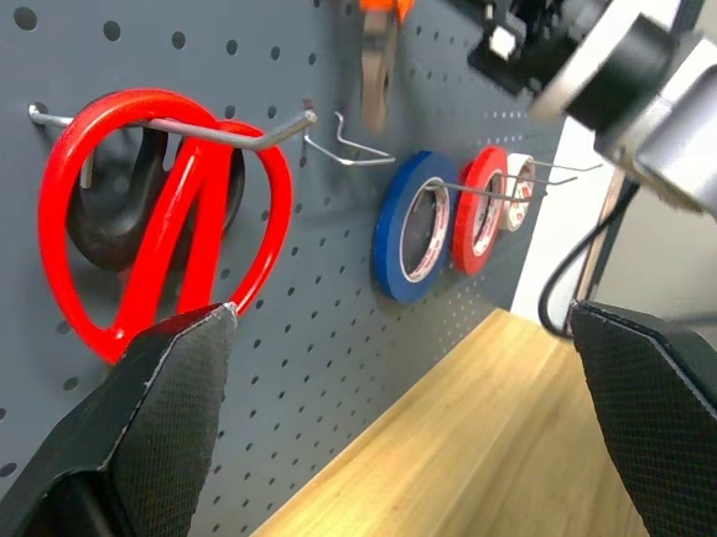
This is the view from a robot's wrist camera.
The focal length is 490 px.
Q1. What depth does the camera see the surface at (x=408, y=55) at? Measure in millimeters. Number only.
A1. 285

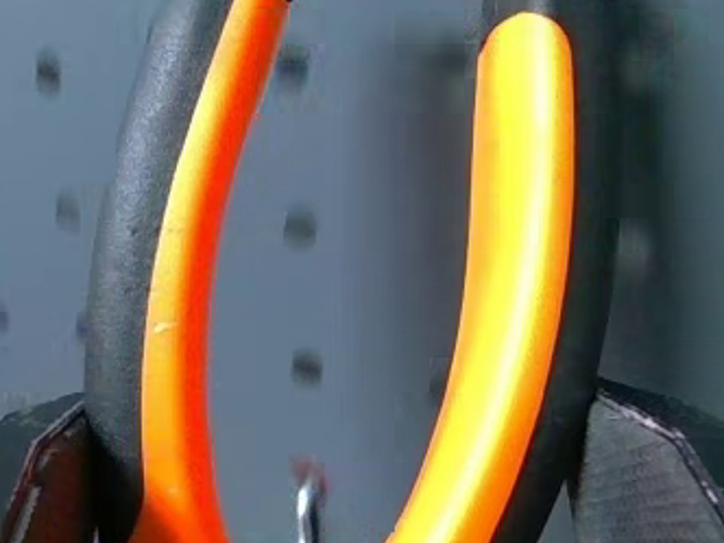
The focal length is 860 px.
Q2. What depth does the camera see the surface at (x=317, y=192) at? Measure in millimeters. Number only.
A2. 142

